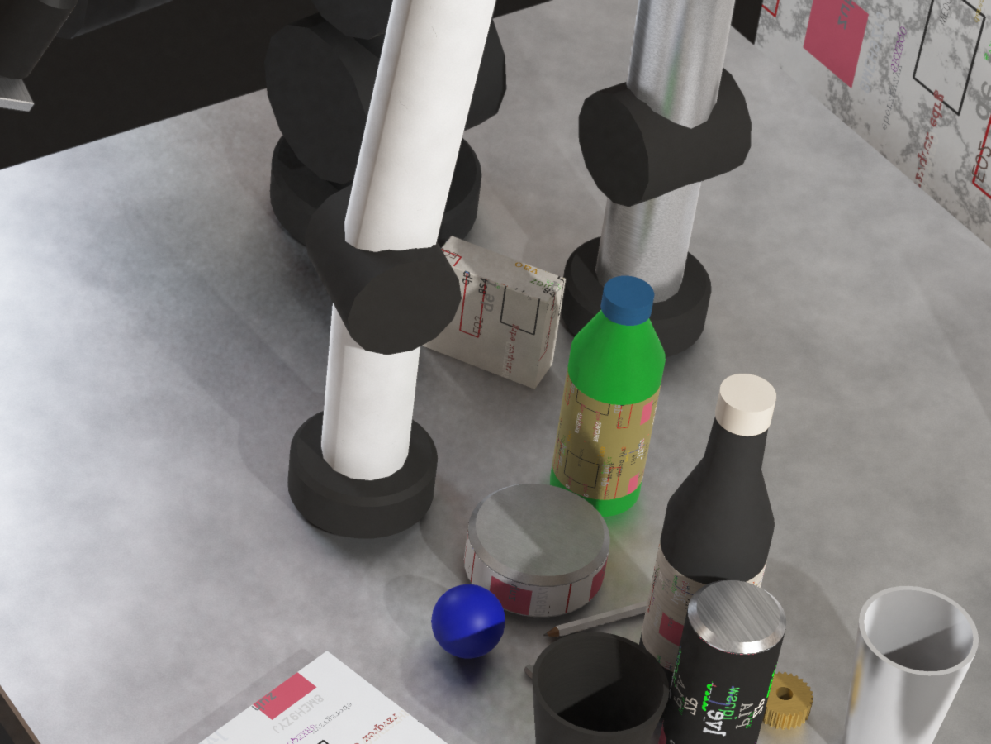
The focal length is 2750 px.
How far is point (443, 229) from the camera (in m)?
1.845
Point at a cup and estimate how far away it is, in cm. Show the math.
Pixel: (912, 644)
Edges: (853, 661), (964, 676)
Size in pixels = sqrt((964 - 853)^2 + (676 - 661)^2) = 112 px
Real size: about 6.1 cm
Distance = focal length * real size / size in pixels = 2750 * 6.1 / 112 = 149.8 cm
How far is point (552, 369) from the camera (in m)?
1.791
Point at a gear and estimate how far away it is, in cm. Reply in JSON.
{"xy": [788, 702], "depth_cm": 158.0}
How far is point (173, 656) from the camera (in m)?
1.573
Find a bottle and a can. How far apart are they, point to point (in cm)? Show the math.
Bottle: at (714, 517), depth: about 147.6 cm
Can: at (537, 549), depth: about 161.8 cm
Offset across the image: about 9.7 cm
Depth offset = 161.8 - 147.6 = 14.2 cm
Total distance = sqrt(offset across the image^2 + depth offset^2) = sqrt(9.7^2 + 14.2^2) = 17.2 cm
